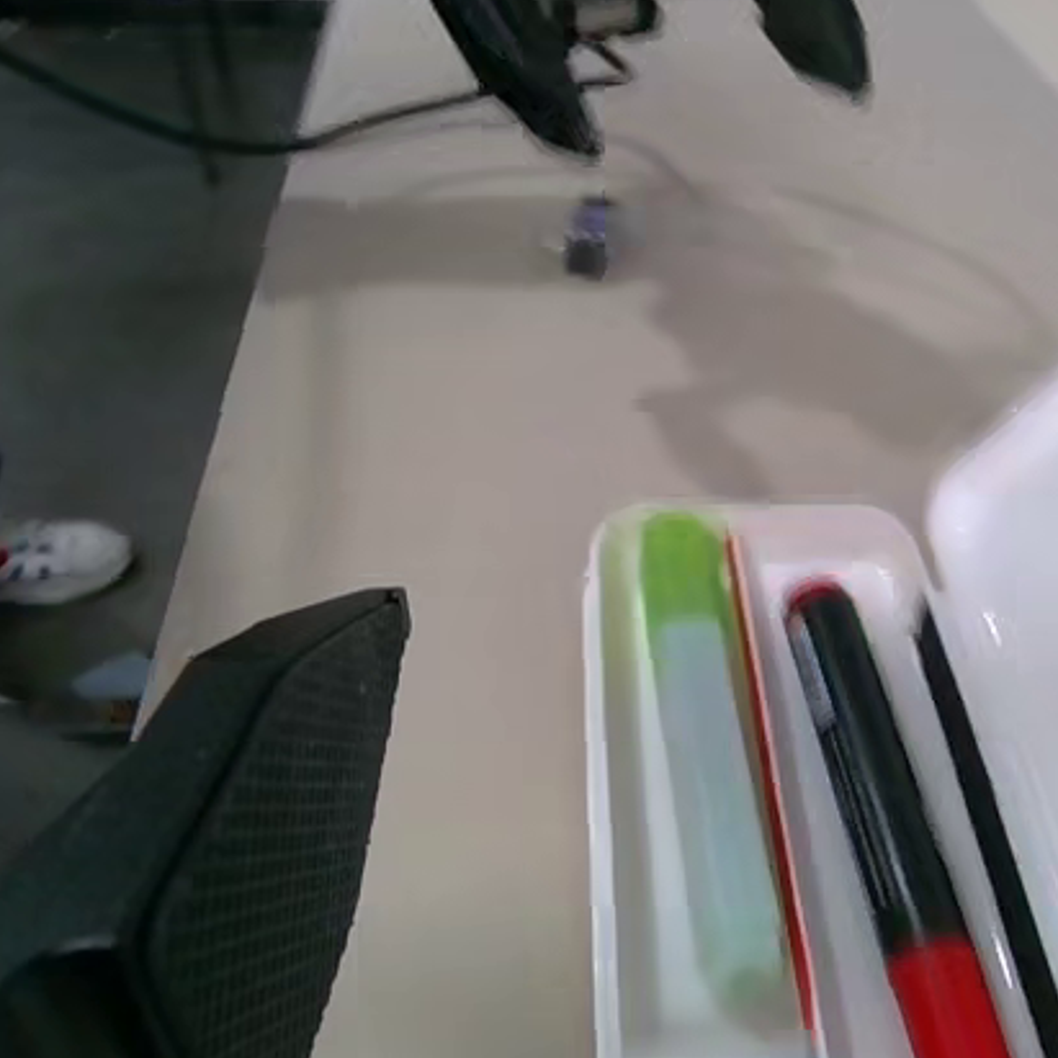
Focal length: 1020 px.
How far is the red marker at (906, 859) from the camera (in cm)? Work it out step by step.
True size ~ 1.6 cm
Edges: (863, 874), (936, 849)
Size in pixels = sqrt((936 - 863)**2 + (874 - 849)**2) = 77 px
Distance from the camera = focal length * true size / size in pixels = 1020 * 1.6 / 77 = 21.2 cm
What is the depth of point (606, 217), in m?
0.391
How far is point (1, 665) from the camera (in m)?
0.934
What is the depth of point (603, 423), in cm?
33.8
